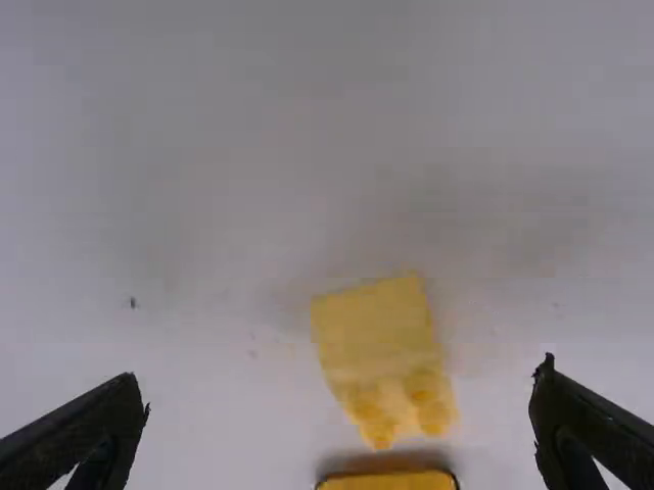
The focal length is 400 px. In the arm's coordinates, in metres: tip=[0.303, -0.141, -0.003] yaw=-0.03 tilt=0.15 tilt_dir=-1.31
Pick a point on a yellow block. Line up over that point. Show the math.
Yellow block: at (383, 353)
Where the gripper would land: (334, 337)
Gap right in the picture ≈ 0.013 m
Gap up in the picture ≈ -0.003 m
Picture right, in the arm's axes = (cos(yaw), sin(yaw)) = (cos(-0.03), sin(-0.03)) = (1.000, -0.030)
Picture up, in the arm's axes = (-sin(yaw), cos(yaw)) = (0.030, 1.000)
Move = gap right × picture right + gap up × picture up = 0.013 × (1.000, -0.030) + (-0.003) × (0.030, 1.000) = (0.013, -0.003) m
Target = tip + move = (0.303, -0.141) + (0.013, -0.003) = (0.316, -0.144) m
Distance to move = √(0.013² + (-0.003)²) = 0.013 m
Lined up before the move (within 0.02 m)? 0.013 < 0.02, so yes
